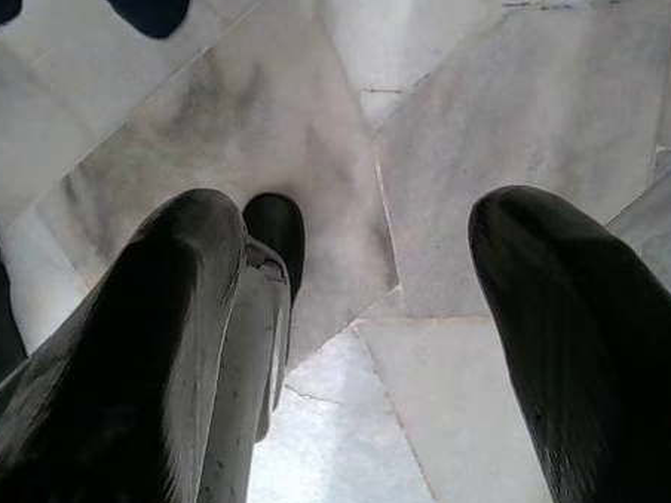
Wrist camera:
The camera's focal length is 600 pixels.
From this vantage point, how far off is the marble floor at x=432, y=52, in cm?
About 61.5 cm.
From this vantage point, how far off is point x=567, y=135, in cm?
About 63.8 cm.
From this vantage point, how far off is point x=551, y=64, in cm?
About 62.4 cm.
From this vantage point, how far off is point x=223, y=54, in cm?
About 60.5 cm.
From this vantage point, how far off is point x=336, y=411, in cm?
About 68.3 cm.
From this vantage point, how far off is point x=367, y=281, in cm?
About 65.5 cm.
